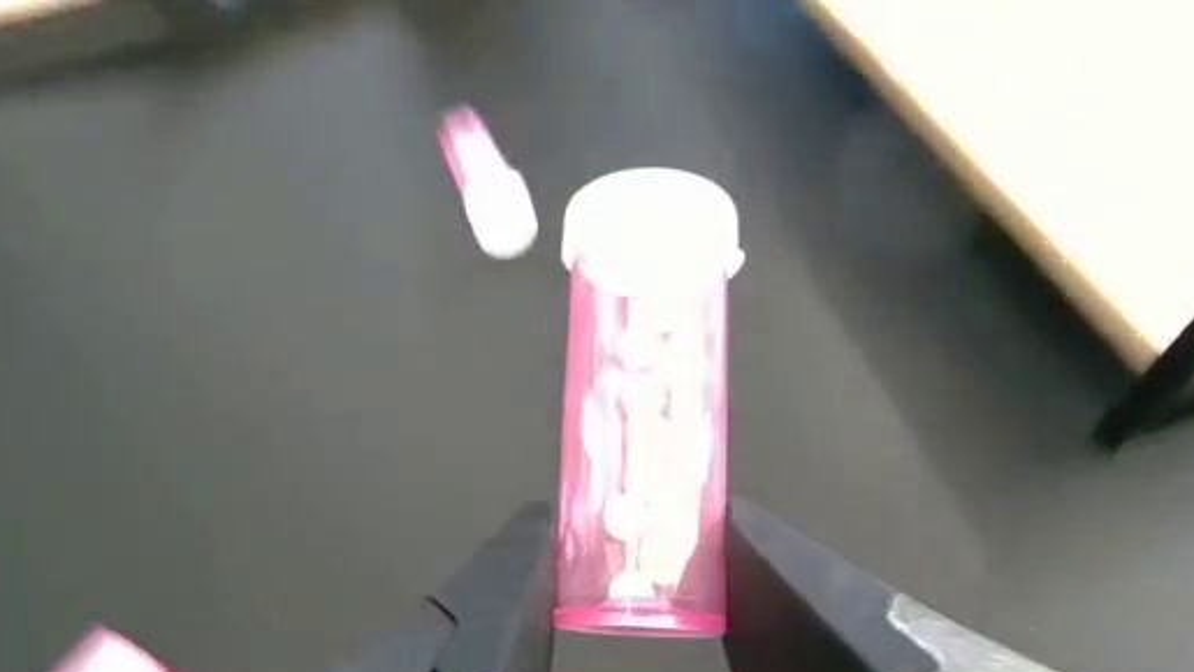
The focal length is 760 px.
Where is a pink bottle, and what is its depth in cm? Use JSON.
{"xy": [654, 256], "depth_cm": 10.4}
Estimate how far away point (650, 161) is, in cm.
35.2
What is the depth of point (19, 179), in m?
0.41
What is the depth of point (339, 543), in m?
0.26
